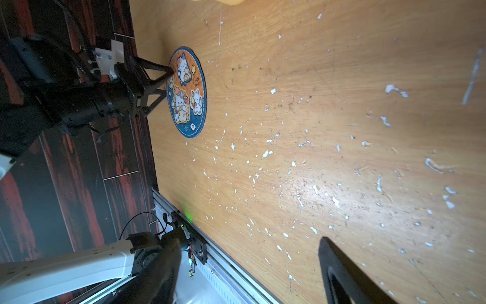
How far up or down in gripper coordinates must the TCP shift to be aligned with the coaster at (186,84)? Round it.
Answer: Up: 4 cm.
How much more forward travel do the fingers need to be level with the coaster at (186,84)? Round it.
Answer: 32 cm.
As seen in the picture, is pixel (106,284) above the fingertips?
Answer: No.
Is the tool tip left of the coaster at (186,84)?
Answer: No.
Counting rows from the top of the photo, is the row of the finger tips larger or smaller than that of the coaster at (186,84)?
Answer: Larger.
